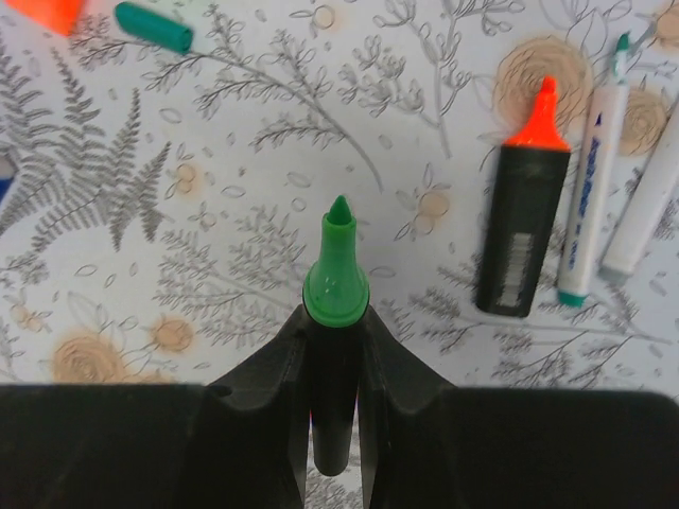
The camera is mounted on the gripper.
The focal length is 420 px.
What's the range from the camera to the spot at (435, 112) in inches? 7.1 inches
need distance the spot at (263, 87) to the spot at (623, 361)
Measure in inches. 8.2 inches
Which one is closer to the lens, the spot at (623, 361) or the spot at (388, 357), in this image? the spot at (388, 357)
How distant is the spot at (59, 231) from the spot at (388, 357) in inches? 7.7 inches
